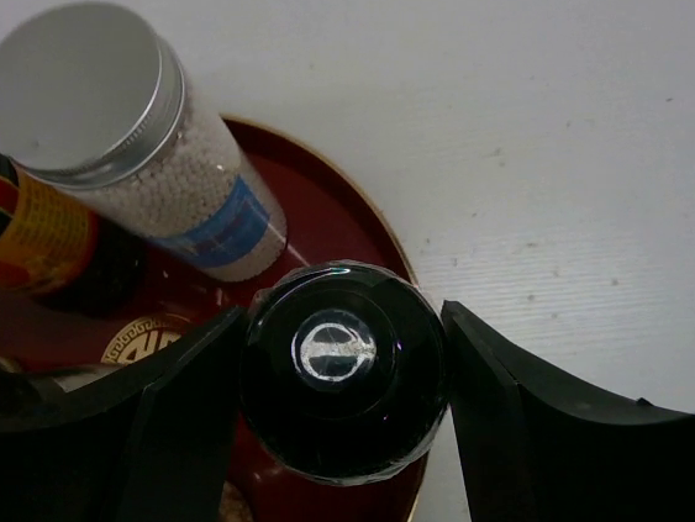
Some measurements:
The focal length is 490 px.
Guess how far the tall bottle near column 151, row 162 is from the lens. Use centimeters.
14.6cm
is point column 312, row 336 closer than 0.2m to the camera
yes
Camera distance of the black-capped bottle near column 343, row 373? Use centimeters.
12.1cm
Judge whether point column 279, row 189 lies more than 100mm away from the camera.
yes
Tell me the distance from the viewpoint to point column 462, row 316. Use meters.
0.127m
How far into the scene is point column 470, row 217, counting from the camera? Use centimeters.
27.4cm
